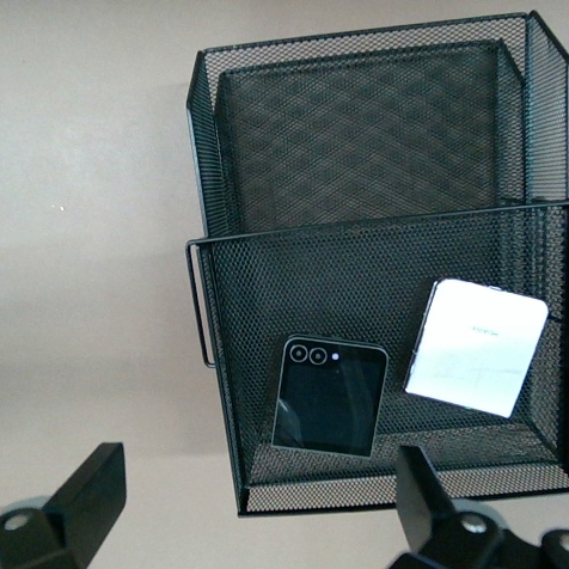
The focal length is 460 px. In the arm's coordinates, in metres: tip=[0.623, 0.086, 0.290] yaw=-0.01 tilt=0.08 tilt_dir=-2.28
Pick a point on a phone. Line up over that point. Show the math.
Phone: at (331, 377)
Going straight down, the gripper lands at: (288, 338)
Gap right in the picture: about 0.028 m
Gap up in the picture: about -0.027 m
Picture right, in the arm's axes = (cos(yaw), sin(yaw)) = (cos(-0.01), sin(-0.01)) = (1.000, -0.010)
Picture up, in the arm's axes = (-sin(yaw), cos(yaw)) = (0.010, 1.000)
Move = gap right * picture right + gap up * picture up = 0.028 * (1.000, -0.010) + (-0.027) * (0.010, 1.000) = (0.028, -0.027) m
Target = tip + move = (0.623, 0.086) + (0.028, -0.027) = (0.651, 0.059) m
Distance to move = sqrt(0.028^2 + (-0.027)^2) = 0.039 m
Already lined up (within 0.02 m)? 0.039 >= 0.02, so no
